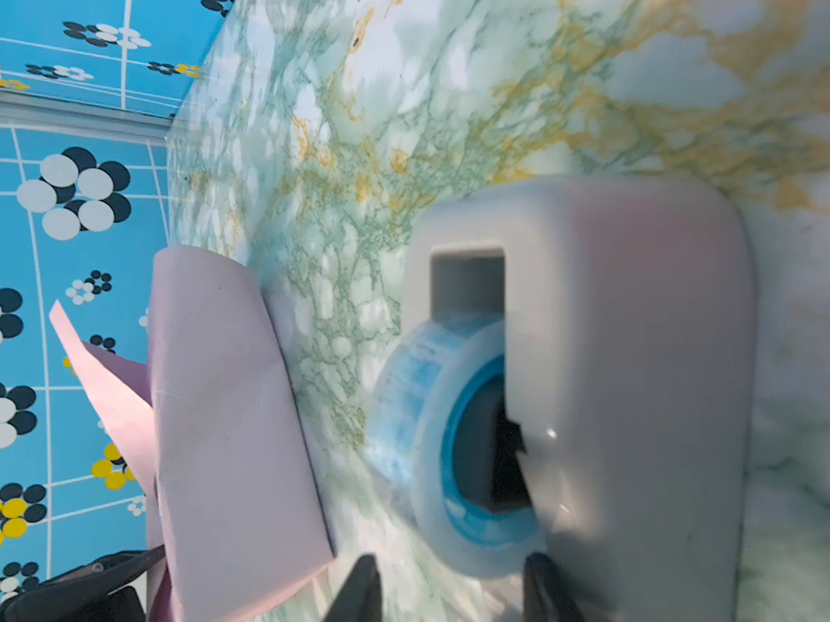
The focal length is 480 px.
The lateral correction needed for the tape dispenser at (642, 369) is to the right.
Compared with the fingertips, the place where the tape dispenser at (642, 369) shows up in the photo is higher.
